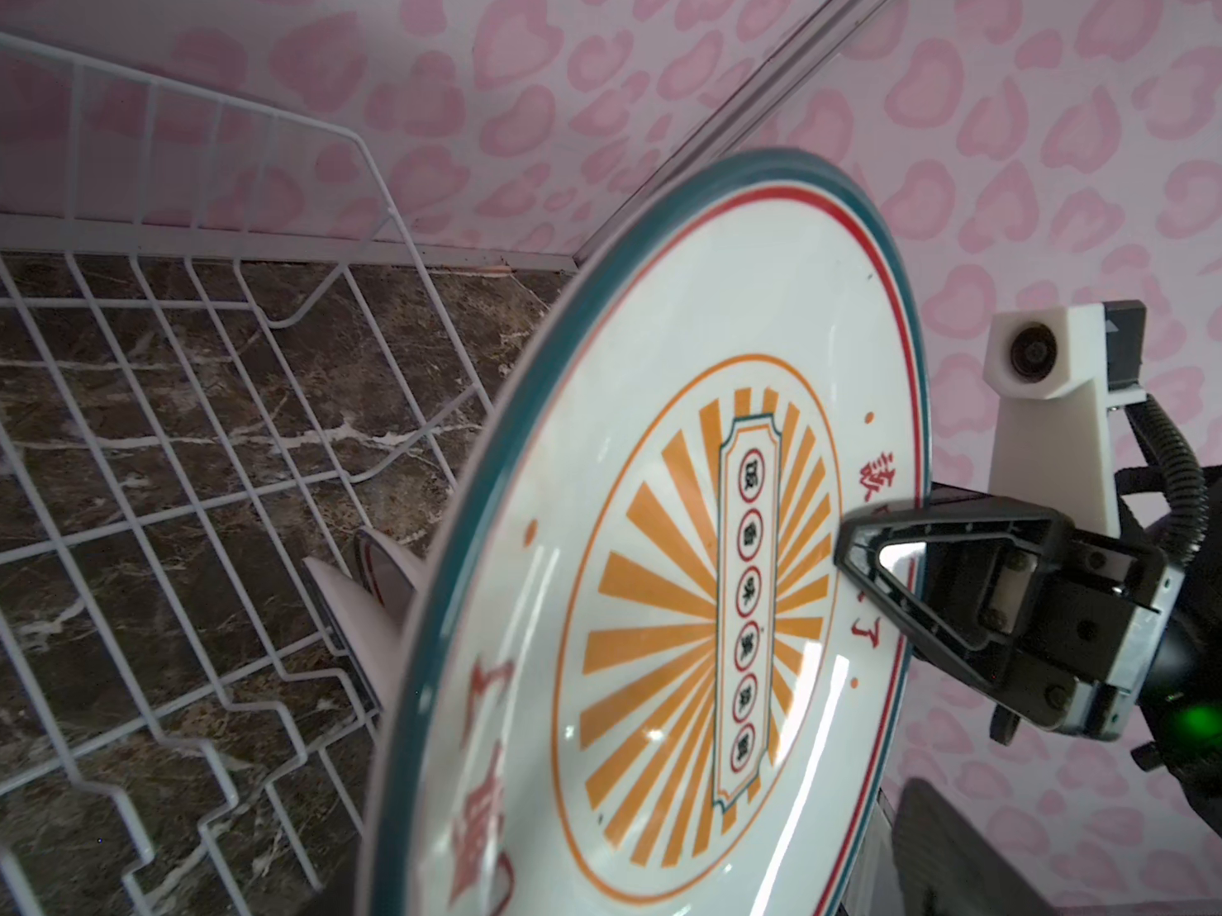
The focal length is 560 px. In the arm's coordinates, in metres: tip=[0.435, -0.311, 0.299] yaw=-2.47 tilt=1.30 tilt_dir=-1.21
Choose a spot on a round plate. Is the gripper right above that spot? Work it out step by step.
Round plate: at (630, 771)
Going straight down, the gripper lands at: (581, 828)
Gap right in the picture ≈ 0.011 m
Gap up in the picture ≈ 0.012 m
Picture right, in the arm's axes = (cos(yaw), sin(yaw)) = (cos(-2.47), sin(-2.47)) = (-0.783, -0.622)
Picture up, in the arm's axes = (-sin(yaw), cos(yaw)) = (0.622, -0.783)
Move = gap right * picture right + gap up * picture up = 0.011 * (-0.783, -0.622) + 0.012 * (0.622, -0.783) = (-0.001, -0.016) m
New position = tip + move = (0.435, -0.311) + (-0.001, -0.016) = (0.434, -0.327) m
Length of the move = sqrt((-0.001)^2 + (-0.016)^2) = 0.016 m
Lined up (within 0.02 m)? 0.016 < 0.02, so yes
